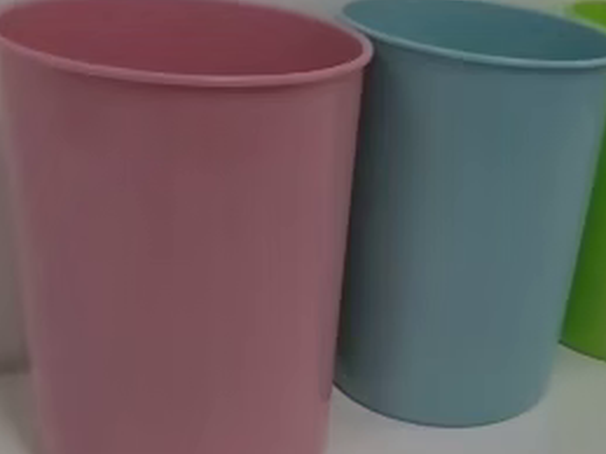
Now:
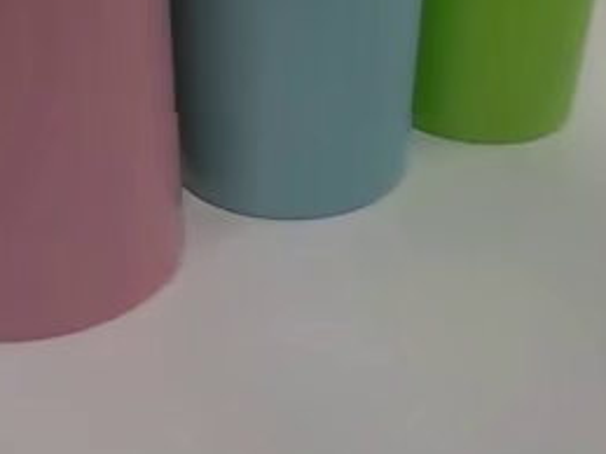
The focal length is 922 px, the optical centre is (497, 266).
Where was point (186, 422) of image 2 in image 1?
out of view
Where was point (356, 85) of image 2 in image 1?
[514, 300]
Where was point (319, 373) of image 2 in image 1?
out of view
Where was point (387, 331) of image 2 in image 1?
out of view
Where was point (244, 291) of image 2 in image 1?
out of view
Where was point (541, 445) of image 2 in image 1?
out of view
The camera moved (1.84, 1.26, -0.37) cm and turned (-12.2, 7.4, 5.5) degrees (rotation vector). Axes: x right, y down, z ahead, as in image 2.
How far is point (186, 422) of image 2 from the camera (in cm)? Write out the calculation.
Match in image 1: out of view, so can't triangulate
Depth ≈ 41.7 cm
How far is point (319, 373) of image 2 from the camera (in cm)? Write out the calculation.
Match in image 1: out of view, so can't triangulate
Depth ≈ 45.2 cm
